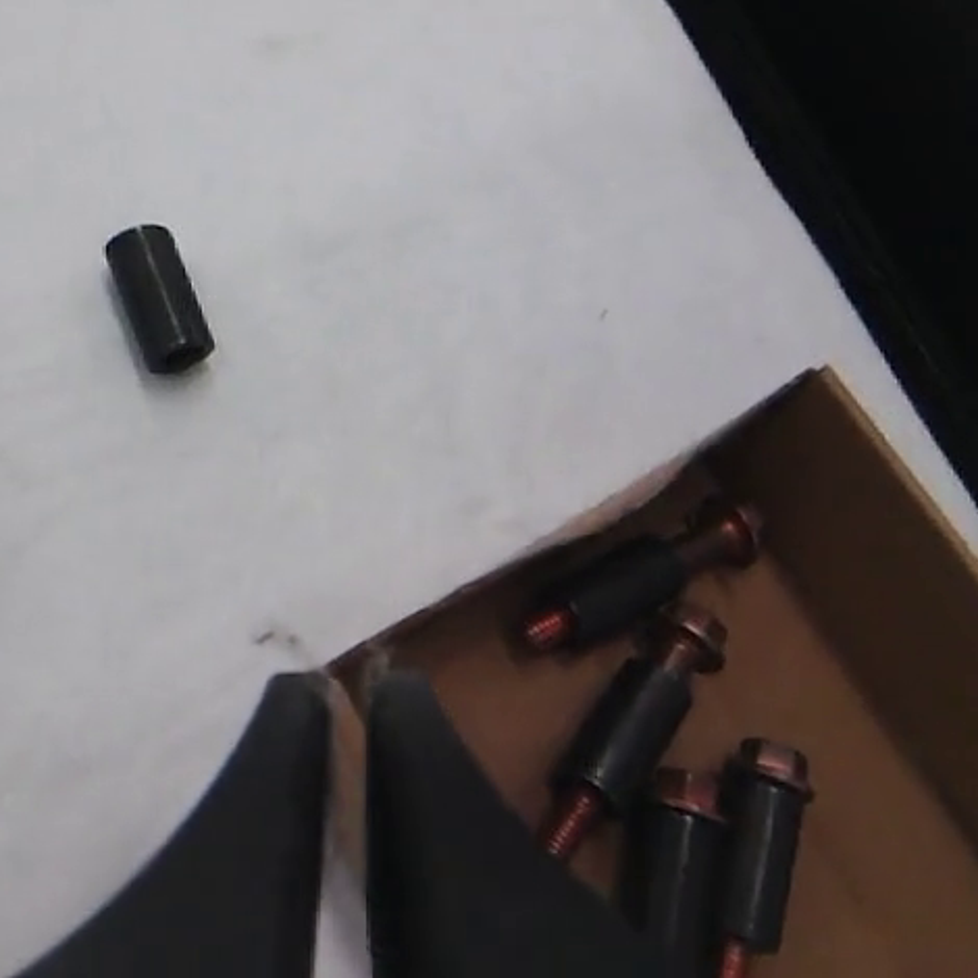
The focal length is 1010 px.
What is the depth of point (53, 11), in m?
0.26
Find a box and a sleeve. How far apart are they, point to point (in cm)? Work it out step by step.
Box: pixel (895, 521), depth ≈ 22.7 cm
Sleeve: pixel (161, 296), depth ≈ 22.3 cm
Difference across the image ≈ 17.0 cm
Depth difference = 22.7 - 22.3 = 0.4 cm
Straight-line distance = √(difference across the image² + depth difference²) = √(17.0² + 0.4²) = 17.0 cm
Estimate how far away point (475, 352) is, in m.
0.26
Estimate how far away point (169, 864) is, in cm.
7.2
